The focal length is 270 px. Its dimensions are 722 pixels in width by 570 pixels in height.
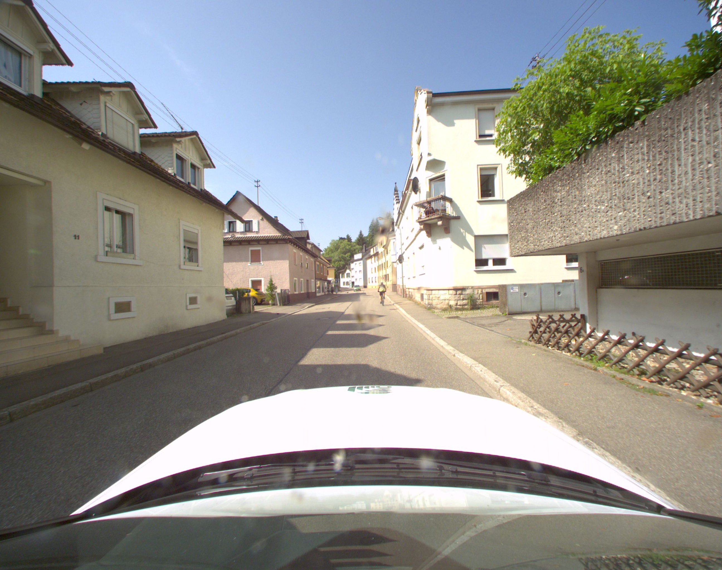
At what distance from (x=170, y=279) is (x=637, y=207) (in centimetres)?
1214

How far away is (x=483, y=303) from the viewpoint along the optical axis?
45.2 feet

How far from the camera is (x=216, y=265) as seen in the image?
12593mm

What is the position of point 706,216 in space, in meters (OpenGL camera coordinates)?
(3.39, 0.66, -2.69)

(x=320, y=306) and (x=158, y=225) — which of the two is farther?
(x=320, y=306)

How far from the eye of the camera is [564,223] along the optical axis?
4.53 metres

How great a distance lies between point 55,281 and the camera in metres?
6.19

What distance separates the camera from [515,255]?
20.4 feet

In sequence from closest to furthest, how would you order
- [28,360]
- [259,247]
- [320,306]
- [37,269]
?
[28,360] → [37,269] → [320,306] → [259,247]

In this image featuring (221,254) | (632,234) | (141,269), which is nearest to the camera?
(632,234)

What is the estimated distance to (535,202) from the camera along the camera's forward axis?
5.27m

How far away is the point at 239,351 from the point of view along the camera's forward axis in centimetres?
699

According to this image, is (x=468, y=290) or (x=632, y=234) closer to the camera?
(x=632, y=234)

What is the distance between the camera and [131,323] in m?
7.96

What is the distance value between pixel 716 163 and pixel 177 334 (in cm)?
1203

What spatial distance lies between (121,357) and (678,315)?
1096cm

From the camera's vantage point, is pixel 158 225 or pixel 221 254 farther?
pixel 221 254

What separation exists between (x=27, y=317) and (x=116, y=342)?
5.91 ft

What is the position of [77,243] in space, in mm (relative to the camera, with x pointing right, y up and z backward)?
(-7064, 977, -6619)

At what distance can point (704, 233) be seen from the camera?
156 inches

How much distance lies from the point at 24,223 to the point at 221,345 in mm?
5019

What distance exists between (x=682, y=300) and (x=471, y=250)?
9706mm

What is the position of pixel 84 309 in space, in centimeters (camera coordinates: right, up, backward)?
(-698, -63, -670)
